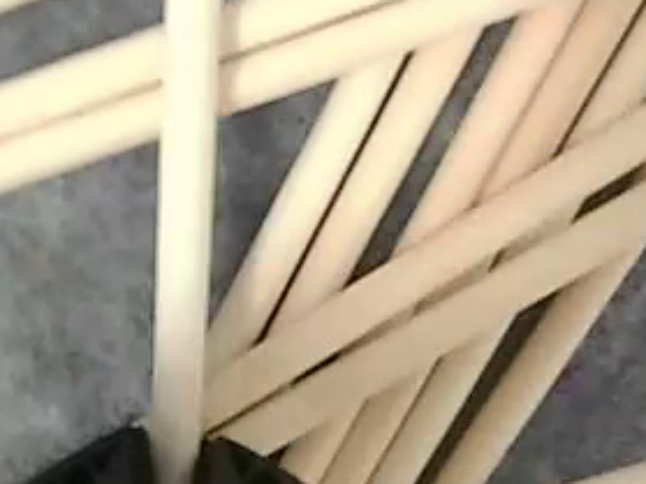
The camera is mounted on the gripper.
Estimate depth: pixel (279, 441). Answer in inches. Number only. 5.3
Estimate the distance from the camera to pixel (186, 218). Answer in inches. Number only. 4.8
Let me know the depth of pixel (258, 47). Answer in inches. Number only. 4.8
does the camera sit more than 9.9in from pixel (121, 202) No.
Need depth of pixel (19, 297) from the camera. Answer in inches. Number only. 4.9
Give me the direct distance from pixel (258, 47) to pixel (186, 218). Answer in inches. Number only. 0.8
what depth is pixel (1, 418) at
Answer in inches. Number only. 5.1
